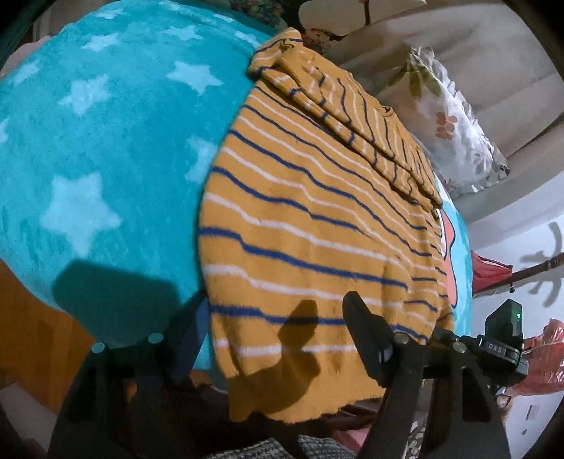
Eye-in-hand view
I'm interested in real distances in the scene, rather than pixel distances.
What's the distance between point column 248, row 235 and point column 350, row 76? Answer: approximately 0.419 m
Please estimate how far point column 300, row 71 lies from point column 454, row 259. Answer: approximately 0.501 m
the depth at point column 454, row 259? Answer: approximately 0.391 m
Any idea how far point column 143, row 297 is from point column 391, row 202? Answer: approximately 0.276 m
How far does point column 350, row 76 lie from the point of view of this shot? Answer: approximately 0.339 m
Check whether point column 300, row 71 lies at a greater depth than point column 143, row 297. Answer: yep
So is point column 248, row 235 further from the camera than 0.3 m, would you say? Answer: nope
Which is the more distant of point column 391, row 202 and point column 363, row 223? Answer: point column 391, row 202
